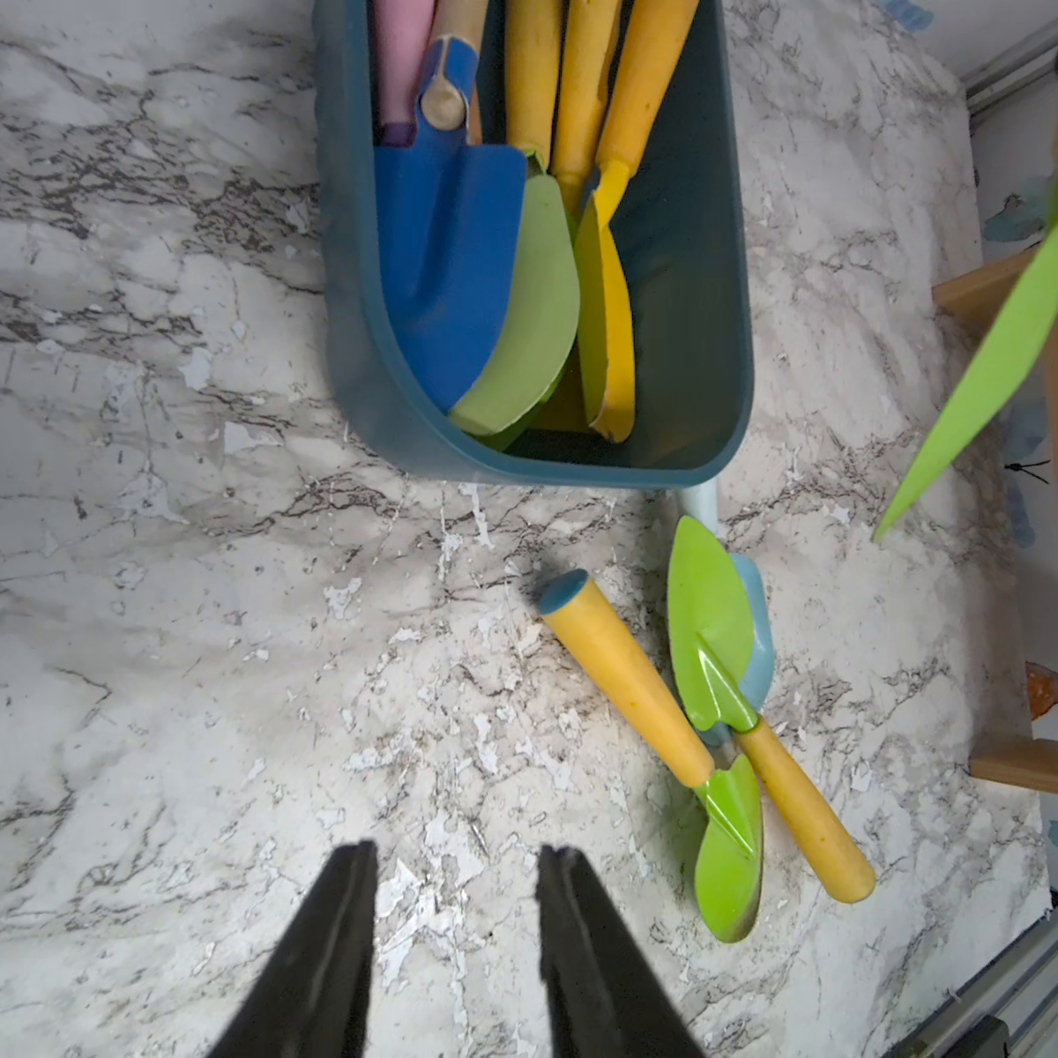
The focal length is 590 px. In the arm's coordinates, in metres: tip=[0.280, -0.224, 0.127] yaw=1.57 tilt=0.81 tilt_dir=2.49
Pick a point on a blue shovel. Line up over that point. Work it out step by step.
Blue shovel: at (450, 189)
Going straight down, the gripper lands at: (263, 755)
Gap right in the picture ≈ 0.040 m
Gap up in the picture ≈ 0.173 m
Picture right, in the arm's axes = (cos(yaw), sin(yaw)) = (cos(1.57), sin(1.57)) = (0.001, 1.000)
Picture up, in the arm's axes = (-sin(yaw), cos(yaw)) = (-1.000, 0.001)
Move = gap right × picture right + gap up × picture up = 0.040 × (0.001, 1.000) + 0.173 × (-1.000, 0.001) = (-0.173, 0.040) m
Goal = tip + move = (0.280, -0.224) + (-0.173, 0.040) = (0.107, -0.184) m
Distance to move = √((-0.173)² + 0.040²) = 0.178 m
Already lined up (within 0.02 m)? 0.178 ≥ 0.02, so no
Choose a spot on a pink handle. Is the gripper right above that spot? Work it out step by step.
Pink handle: at (397, 78)
Going straight down, the gripper lands at: (263, 755)
Gap right in the picture ≈ 0.024 m
Gap up in the picture ≈ 0.211 m
Picture right, in the arm's axes = (cos(yaw), sin(yaw)) = (cos(1.57), sin(1.57)) = (0.001, 1.000)
Picture up, in the arm's axes = (-sin(yaw), cos(yaw)) = (-1.000, 0.001)
Move = gap right × picture right + gap up × picture up = 0.024 × (0.001, 1.000) + 0.211 × (-1.000, 0.001) = (-0.211, 0.024) m
Goal = tip + move = (0.280, -0.224) + (-0.211, 0.024) = (0.069, -0.200) m
Distance to move = √((-0.211)² + 0.024²) = 0.212 m
Lined up (within 0.02 m)? 0.212 ≥ 0.02, so no
